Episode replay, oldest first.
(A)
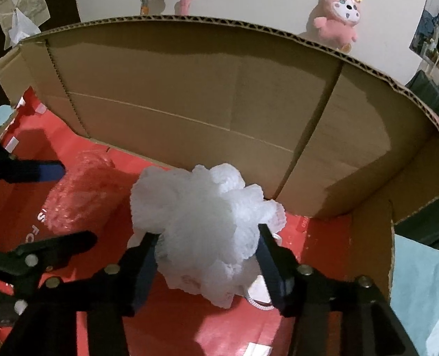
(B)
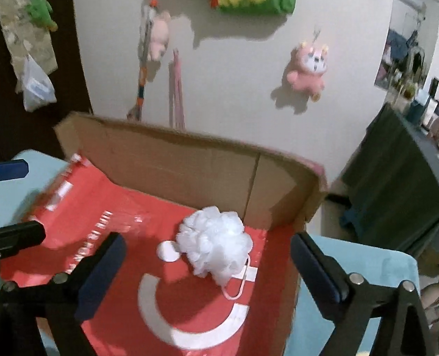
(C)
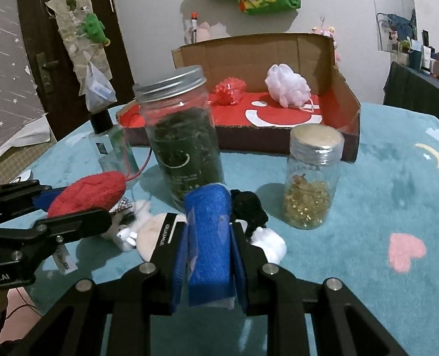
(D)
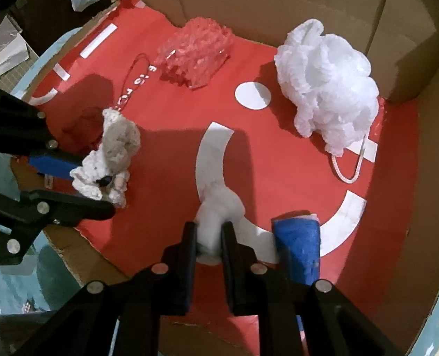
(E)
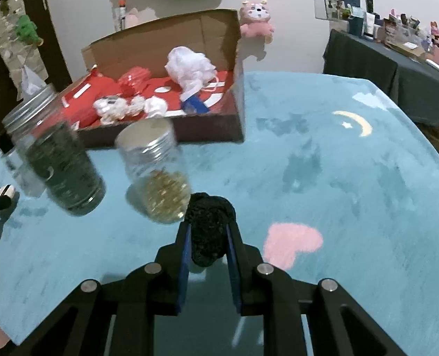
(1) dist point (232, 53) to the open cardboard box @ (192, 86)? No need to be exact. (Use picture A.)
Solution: ~0.03m.
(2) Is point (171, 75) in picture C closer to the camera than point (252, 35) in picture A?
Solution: Nope.
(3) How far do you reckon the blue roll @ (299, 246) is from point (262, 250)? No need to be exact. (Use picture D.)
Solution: ~0.03m.
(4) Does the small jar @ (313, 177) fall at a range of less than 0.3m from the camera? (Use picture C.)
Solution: Yep.
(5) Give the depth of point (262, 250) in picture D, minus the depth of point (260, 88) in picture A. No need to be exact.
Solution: 0.03m.
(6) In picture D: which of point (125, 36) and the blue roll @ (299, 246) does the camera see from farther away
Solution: Point (125, 36).
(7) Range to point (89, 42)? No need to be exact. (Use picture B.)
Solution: ~0.98m.
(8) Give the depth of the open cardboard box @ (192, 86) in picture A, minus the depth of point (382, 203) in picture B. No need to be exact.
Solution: -0.58m.
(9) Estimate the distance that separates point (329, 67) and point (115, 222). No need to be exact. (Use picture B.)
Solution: ~0.99m.
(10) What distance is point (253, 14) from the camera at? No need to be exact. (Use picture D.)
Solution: ~0.17m.
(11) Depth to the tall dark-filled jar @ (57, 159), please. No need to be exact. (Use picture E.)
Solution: ~0.15m.
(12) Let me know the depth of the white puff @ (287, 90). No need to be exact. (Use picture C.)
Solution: ~0.35m.
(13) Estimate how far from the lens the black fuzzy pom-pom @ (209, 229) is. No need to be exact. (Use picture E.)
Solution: ~0.12m.
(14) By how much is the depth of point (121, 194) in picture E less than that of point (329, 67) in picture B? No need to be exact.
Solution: 0.57m.
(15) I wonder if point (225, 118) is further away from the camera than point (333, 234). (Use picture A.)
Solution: Nope.
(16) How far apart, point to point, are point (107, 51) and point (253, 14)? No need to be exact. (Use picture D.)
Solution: ~0.17m.
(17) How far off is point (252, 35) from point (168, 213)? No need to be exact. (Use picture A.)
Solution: ~0.10m.
